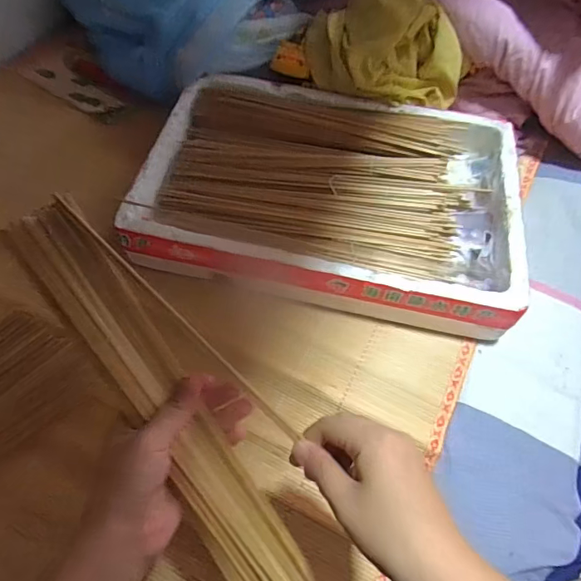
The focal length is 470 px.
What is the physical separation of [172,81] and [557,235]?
2.017 feet

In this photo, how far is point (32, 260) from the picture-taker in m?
0.329

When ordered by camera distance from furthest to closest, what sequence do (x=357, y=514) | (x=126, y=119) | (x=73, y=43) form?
1. (x=73, y=43)
2. (x=126, y=119)
3. (x=357, y=514)

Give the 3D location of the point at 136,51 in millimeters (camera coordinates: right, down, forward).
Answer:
(-241, -372, 727)

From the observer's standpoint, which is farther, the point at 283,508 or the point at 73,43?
the point at 73,43

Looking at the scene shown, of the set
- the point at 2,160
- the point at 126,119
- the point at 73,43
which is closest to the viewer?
the point at 2,160

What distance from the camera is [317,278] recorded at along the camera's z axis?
533 mm

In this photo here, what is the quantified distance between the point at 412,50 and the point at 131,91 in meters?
0.454

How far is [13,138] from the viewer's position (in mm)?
682

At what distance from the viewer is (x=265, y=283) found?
1.730 ft

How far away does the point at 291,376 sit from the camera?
52.1cm

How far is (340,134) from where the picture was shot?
65.1 cm

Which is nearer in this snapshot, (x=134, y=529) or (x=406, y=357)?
(x=134, y=529)

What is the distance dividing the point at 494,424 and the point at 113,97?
2.434 ft

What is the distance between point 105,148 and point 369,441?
619mm

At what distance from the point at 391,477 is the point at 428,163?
0.478 m

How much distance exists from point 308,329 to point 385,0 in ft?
1.530

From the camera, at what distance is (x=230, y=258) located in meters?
0.530

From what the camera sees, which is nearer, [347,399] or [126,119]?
[347,399]

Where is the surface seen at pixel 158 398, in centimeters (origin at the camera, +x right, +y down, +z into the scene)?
(-9.6, 7.8, 33.2)

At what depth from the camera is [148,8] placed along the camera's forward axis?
2.232ft

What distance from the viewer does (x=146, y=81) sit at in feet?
2.415

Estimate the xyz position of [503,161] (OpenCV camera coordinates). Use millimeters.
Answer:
(288, -174, 647)
